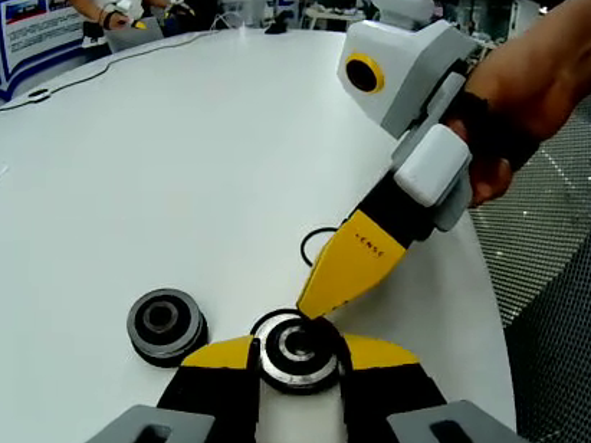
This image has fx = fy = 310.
In the comparison between the spot at pixel column 258, row 76 and the metal wheel at column 298, row 353, the closer to the camera is the metal wheel at column 298, row 353.
The spot at pixel column 312, row 437 lies at roughly 4.6 inches from the camera.
By my estimate, the spot at pixel column 430, row 101 is 5.8 inches from the camera.
The spot at pixel column 312, row 437 and the metal wheel at column 298, row 353 sit about 1.7 inches from each other.
In camera coordinates, the spot at pixel column 69, row 110 has a depth of 17.6 inches.
